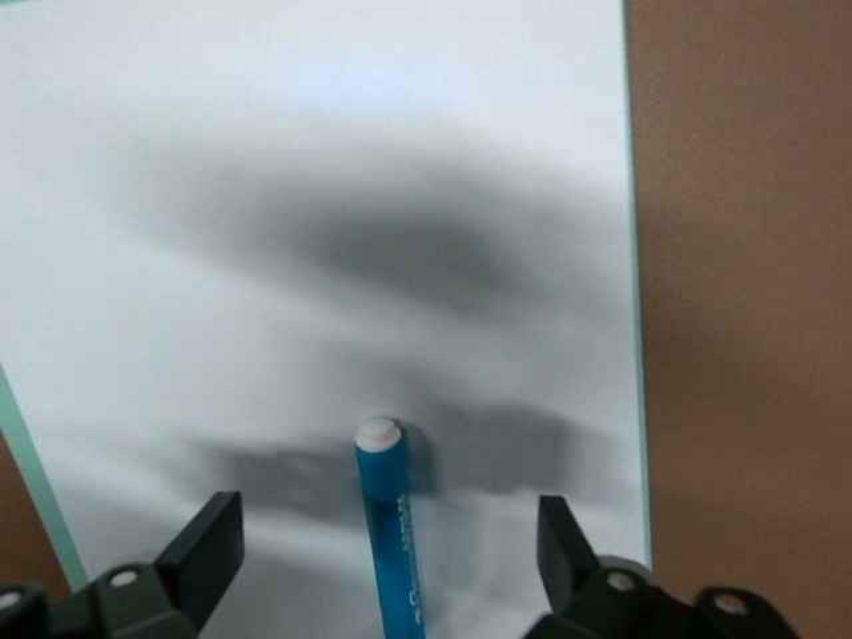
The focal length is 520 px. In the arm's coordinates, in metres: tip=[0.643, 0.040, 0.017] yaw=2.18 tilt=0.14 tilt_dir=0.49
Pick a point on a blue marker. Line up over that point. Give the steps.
Blue marker: at (389, 534)
Where the gripper would land: (396, 499)
Gap right in the image ≈ -0.003 m
Gap up in the image ≈ -0.014 m
Image right, in the arm's axes = (cos(yaw), sin(yaw)) = (cos(2.18), sin(2.18)) = (-0.572, 0.820)
Image up, in the arm's axes = (-sin(yaw), cos(yaw)) = (-0.820, -0.572)
Move = gap right × image right + gap up × image up = -0.003 × (-0.572, 0.820) + (-0.014) × (-0.820, -0.572) = (0.013, 0.006) m
New position = tip + move = (0.643, 0.040) + (0.013, 0.006) = (0.656, 0.046) m
Length of the move = √(0.013² + 0.006²) = 0.014 m
Already lined up (within 0.02 m)? 0.014 < 0.02, so yes
